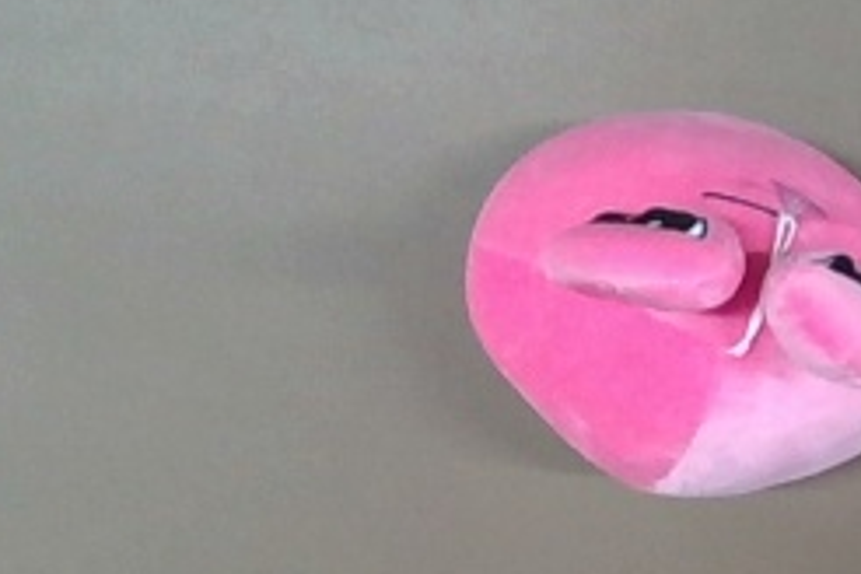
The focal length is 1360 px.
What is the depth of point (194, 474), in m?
0.64
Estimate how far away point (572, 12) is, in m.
0.58
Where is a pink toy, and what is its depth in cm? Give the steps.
Pixel: (694, 369)
Edge pixels: (701, 113), (701, 495)
Span in the image = 495 - 113 = 382 px
Actual span ≈ 14.6 cm
Distance from the camera = focal length · actual span / span in the image = 1360 · 14.6 / 382 = 52.0 cm
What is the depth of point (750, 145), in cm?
51.7
